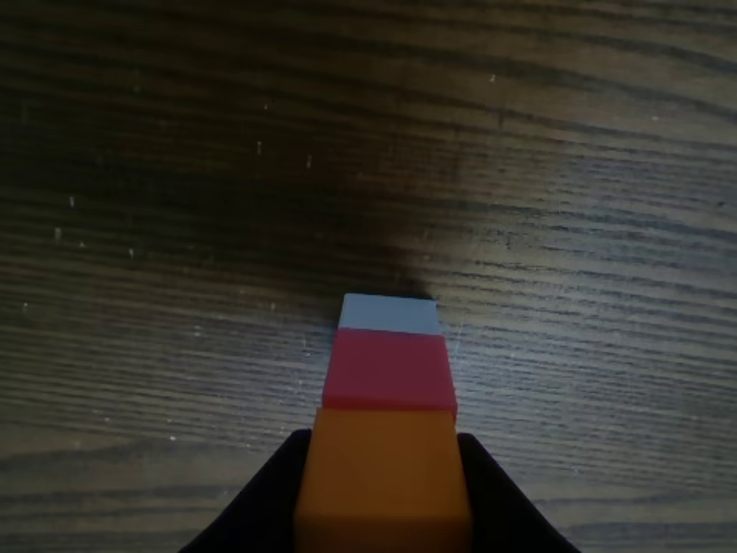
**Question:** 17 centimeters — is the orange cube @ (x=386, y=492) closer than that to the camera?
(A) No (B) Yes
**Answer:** B

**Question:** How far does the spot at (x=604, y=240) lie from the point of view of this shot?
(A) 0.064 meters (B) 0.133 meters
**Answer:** B

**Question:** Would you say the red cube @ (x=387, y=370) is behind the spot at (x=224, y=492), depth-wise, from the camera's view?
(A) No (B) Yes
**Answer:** A

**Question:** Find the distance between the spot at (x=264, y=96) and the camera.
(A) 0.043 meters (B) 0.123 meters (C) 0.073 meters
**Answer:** B

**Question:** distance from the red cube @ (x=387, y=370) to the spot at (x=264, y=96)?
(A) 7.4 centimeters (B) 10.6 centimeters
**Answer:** A

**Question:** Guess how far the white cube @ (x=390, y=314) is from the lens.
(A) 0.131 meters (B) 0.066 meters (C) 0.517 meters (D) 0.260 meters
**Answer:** A

